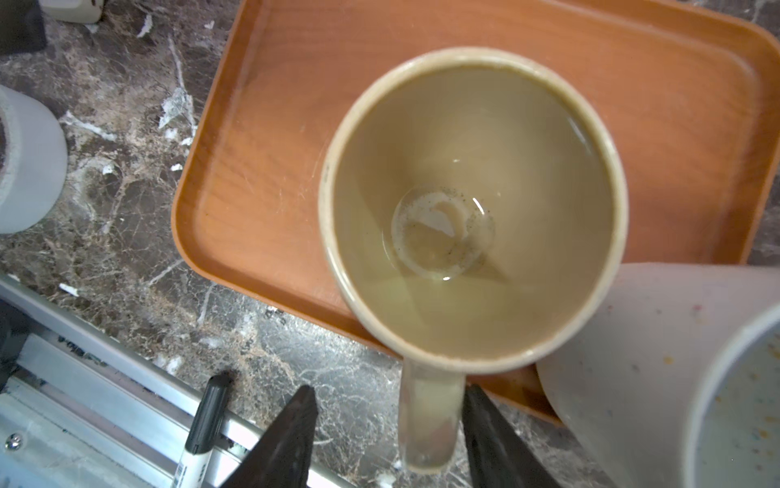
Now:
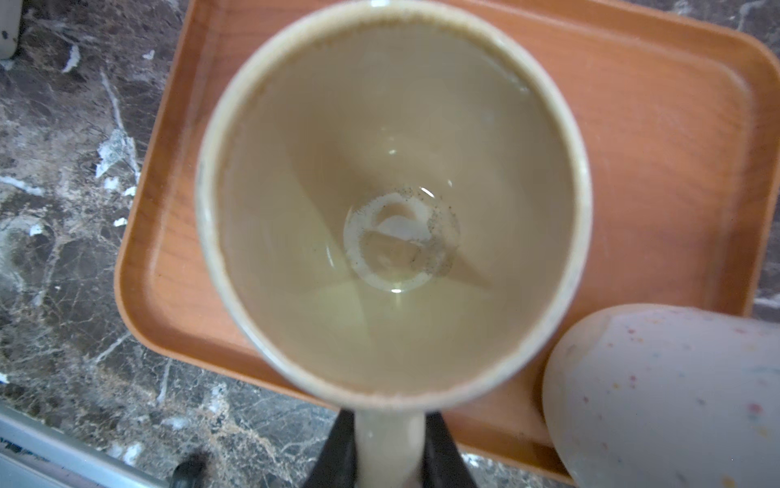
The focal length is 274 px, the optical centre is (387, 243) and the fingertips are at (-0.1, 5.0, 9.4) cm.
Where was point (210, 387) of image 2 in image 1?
[242, 314]
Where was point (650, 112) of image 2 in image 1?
[658, 96]
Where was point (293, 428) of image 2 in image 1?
[311, 356]
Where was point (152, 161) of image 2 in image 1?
[208, 115]
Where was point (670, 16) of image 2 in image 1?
[684, 6]
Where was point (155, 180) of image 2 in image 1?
[209, 132]
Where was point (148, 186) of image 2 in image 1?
[204, 136]
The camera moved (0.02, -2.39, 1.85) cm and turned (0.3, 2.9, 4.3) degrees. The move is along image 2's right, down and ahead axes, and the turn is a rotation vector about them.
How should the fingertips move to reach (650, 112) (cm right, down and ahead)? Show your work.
Match in image 1: (658, 96)
Lens distortion: small
Corrected for the turn = (658, 96) rotated by (-0.3, -2.9, -4.3) degrees = (620, 86)
Disparity in x = 620 - 650 = -30 px
Pixels from centre = 620 - 387 = 233 px
Depth = (focal length · move right - pixels from centre · move ahead) / disparity = (274 · 0.02 - 233 · 1.85) / (-30) = (5.48 - 431.05) / (-30) = -425.57 / (-30) = 14.2 cm
Right of the camera ≈ 13.7 cm
Down from the camera ≈ -6.4 cm
From the fingertips = (right, down, depth) - fingertips = (13.7, -6.4, 14.2) - (-0.1, 5.0, 9.4) = (13.8, -11.4, 4.8) cm
Between the fingers? no
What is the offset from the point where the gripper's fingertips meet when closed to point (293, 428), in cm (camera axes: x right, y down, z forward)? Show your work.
Match in image 1: (311, 356)
Lens distortion: small
Corrected for the turn = (311, 356) rotated by (-0.3, -2.9, -4.3) degrees = (305, 365)
Disparity in y = 365 - 428 = -63 px
Pixels from centre = 365 - 243 = 122 px
Depth = (focal length · move down - pixels from centre · move ahead) / disparity = (274 · (-2.39) - 122 · 1.85) / (-63) = (-654.86 - 225.7) / (-63) = -880.56 / (-63) = 14.0 cm
Right of the camera ≈ -4.8 cm
Down from the camera ≈ 8.8 cm
From the fingertips = (right, down, depth) - fingertips = (-4.8, 8.8, 14.0) - (-0.1, 5.0, 9.4) = (-4.7, 3.8, 4.6) cm
Between the fingers? no
